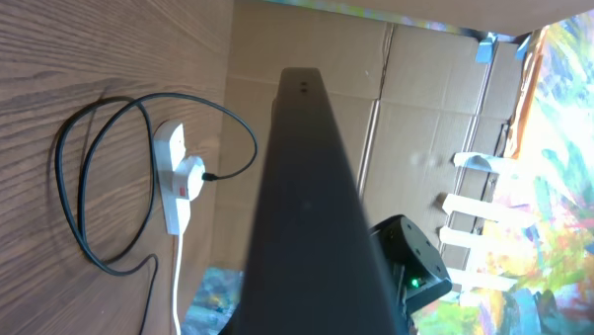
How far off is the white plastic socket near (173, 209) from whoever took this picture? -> about 52.3 centimetres
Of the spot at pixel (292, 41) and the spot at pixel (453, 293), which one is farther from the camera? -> the spot at pixel (453, 293)
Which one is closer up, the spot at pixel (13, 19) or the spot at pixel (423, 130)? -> the spot at pixel (13, 19)
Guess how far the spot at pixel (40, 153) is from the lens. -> about 23.6 centimetres
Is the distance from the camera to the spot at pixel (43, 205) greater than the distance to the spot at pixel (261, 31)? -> no
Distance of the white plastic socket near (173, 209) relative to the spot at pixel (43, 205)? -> about 28.0 centimetres
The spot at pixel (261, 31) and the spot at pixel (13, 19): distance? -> about 74.8 centimetres
